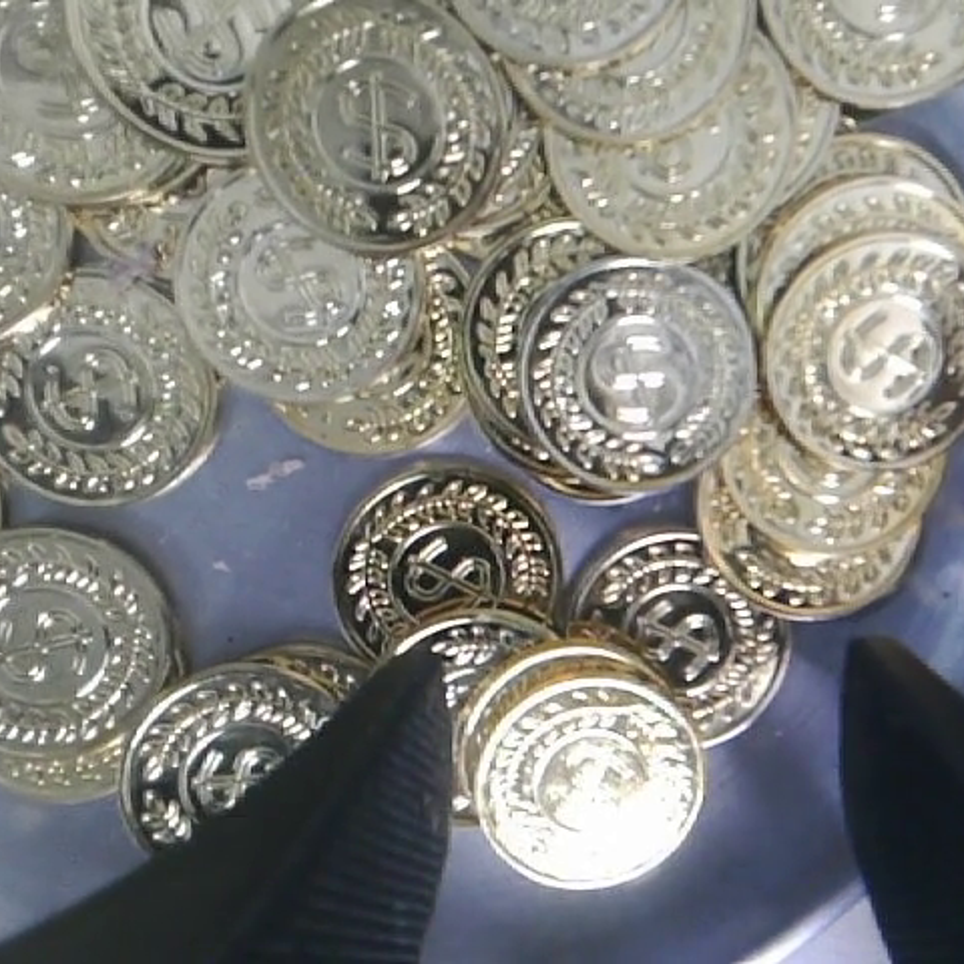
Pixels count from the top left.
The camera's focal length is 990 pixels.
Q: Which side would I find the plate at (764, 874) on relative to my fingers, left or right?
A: It's right for the plate at (764, 874).
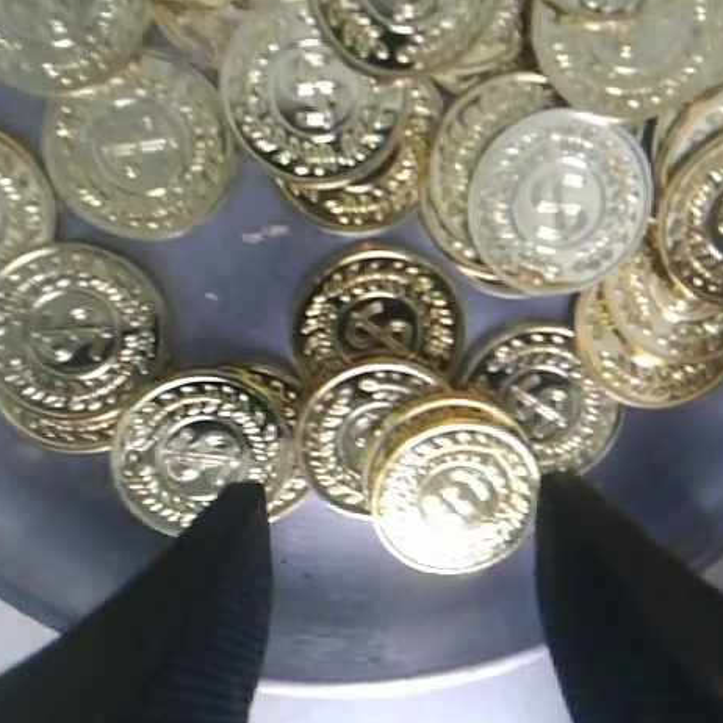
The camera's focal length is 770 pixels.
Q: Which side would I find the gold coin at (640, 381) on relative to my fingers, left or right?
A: It's right for the gold coin at (640, 381).
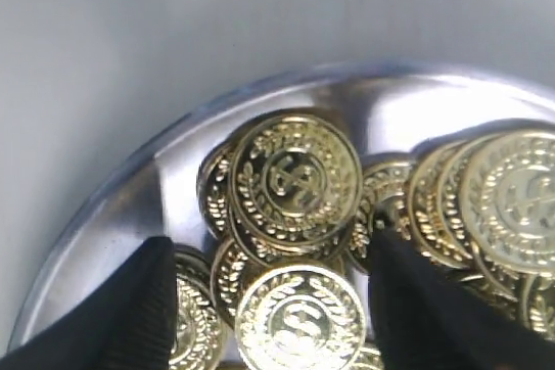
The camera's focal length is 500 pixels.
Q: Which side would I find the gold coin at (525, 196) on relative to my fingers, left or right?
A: It's right for the gold coin at (525, 196).
